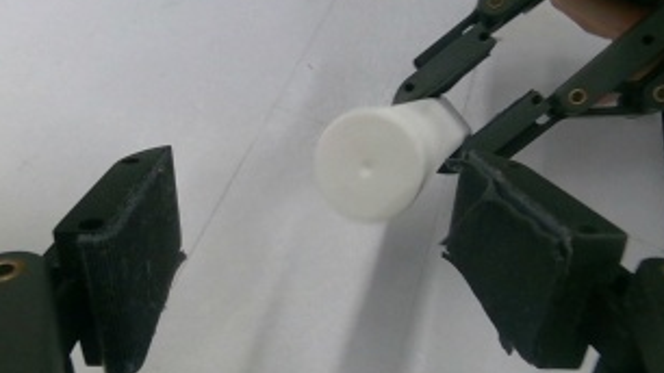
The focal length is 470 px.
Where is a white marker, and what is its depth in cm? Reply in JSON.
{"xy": [385, 146], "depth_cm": 10.7}
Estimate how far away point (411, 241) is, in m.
0.207
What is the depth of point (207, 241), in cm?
19.8
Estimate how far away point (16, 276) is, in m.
0.073
